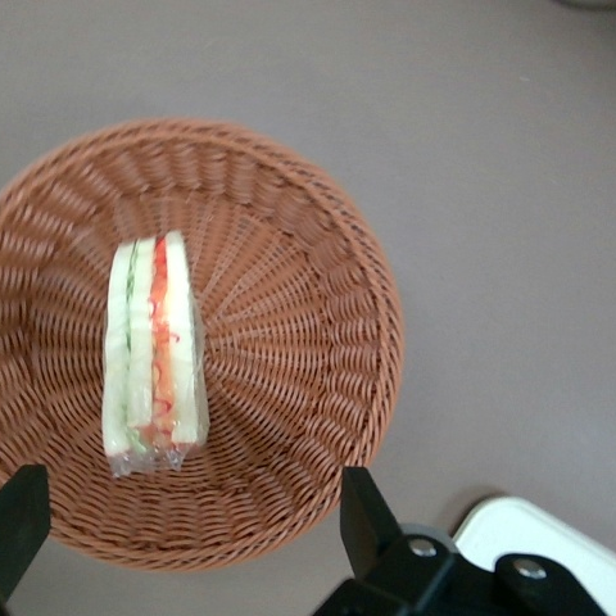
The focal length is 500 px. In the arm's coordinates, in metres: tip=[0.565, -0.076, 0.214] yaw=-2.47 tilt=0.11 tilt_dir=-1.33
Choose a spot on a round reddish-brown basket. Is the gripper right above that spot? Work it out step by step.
Round reddish-brown basket: at (293, 282)
Going straight down, the gripper lands at: (203, 398)
Offset right in the image ~ 0.065 m
Offset up in the image ~ 0.062 m
Image right, in the arm's axes = (cos(yaw), sin(yaw)) = (cos(-2.47), sin(-2.47)) = (-0.783, -0.622)
Image up, in the arm's axes = (-sin(yaw), cos(yaw)) = (0.622, -0.783)
Move = offset right * image right + offset up * image up = 0.065 * (-0.783, -0.622) + 0.062 * (0.622, -0.783) = (-0.012, -0.089) m
New position = tip + move = (0.565, -0.076) + (-0.012, -0.089) = (0.553, -0.165) m
Distance to move = sqrt((-0.012)**2 + (-0.089)**2) = 0.090 m
Lined up (within 0.02 m)? 0.090 >= 0.02, so no
